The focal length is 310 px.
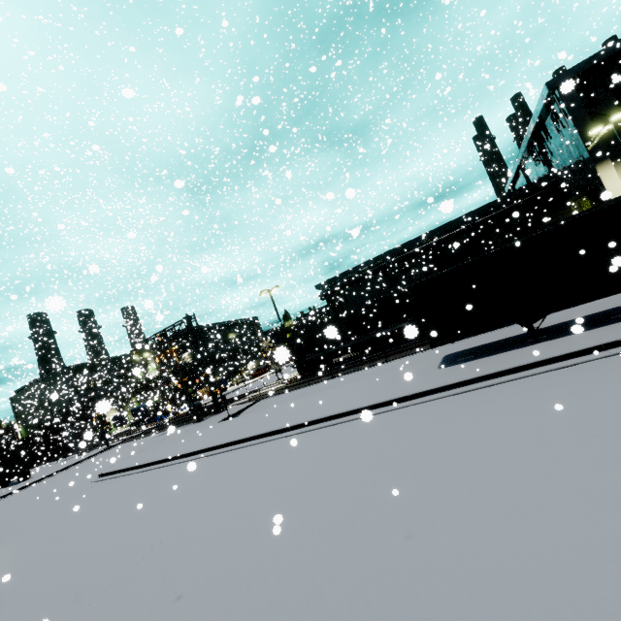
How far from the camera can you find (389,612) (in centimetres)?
347

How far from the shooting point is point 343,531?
5.18 m

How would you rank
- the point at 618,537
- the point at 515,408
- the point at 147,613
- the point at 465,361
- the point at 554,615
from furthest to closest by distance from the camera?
the point at 465,361 → the point at 515,408 → the point at 147,613 → the point at 618,537 → the point at 554,615

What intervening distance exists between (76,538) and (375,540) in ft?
34.4

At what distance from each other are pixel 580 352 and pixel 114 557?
13213 millimetres

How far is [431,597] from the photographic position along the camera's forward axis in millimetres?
3453

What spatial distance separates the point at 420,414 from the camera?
916 centimetres

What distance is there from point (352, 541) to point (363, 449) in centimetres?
344

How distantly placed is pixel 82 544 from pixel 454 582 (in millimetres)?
10539

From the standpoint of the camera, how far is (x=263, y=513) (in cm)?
680

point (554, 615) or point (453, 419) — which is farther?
point (453, 419)

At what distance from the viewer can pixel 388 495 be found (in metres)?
5.70

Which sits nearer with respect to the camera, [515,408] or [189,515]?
[515,408]

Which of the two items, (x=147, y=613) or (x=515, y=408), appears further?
(x=515, y=408)

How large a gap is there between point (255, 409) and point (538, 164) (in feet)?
140

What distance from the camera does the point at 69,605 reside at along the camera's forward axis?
6.06m

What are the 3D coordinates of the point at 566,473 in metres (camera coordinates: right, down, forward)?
(3.76, 2.40, 4.56)

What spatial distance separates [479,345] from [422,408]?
644cm

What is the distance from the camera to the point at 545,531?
12.3 ft

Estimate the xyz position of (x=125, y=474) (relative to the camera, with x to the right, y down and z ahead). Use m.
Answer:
(-9.83, 8.75, 16.52)

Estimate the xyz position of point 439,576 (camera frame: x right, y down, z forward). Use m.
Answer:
(1.52, 3.15, 3.68)

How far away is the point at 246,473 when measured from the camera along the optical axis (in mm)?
9719

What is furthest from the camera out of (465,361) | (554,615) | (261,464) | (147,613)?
(465,361)
